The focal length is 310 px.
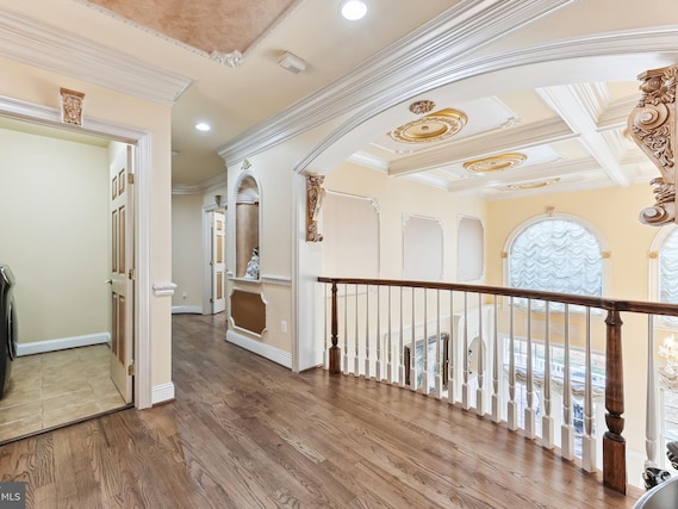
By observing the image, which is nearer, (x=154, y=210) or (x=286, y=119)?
(x=154, y=210)

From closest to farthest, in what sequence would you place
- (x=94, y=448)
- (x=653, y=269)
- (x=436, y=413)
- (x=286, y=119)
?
(x=94, y=448) → (x=436, y=413) → (x=286, y=119) → (x=653, y=269)

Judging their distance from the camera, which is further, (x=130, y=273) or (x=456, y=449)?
(x=130, y=273)

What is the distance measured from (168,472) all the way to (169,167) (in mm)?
2136

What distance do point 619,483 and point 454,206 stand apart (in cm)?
546

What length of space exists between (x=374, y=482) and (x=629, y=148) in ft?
18.2

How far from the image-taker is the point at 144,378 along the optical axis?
2348mm

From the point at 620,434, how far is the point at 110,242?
4541 mm

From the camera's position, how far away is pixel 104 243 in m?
4.04

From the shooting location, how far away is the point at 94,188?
12.9 ft

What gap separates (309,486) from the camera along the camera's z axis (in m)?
1.60

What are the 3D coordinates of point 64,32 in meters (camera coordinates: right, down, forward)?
(-1.75, -1.41, 1.92)

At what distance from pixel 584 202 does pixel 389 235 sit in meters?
4.20

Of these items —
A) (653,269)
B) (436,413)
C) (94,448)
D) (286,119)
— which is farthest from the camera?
(653,269)

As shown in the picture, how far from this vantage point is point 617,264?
19.6 feet

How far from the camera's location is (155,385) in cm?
241

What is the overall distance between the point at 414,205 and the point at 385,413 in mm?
3857

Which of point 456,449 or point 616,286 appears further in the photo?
point 616,286

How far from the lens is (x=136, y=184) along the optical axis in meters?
2.36

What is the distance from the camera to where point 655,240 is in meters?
5.59

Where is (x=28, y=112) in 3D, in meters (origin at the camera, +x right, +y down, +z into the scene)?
(-1.99, -0.91, 1.91)

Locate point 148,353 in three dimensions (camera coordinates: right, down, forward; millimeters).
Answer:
(-1484, 766, 2366)

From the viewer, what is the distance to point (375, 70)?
235cm
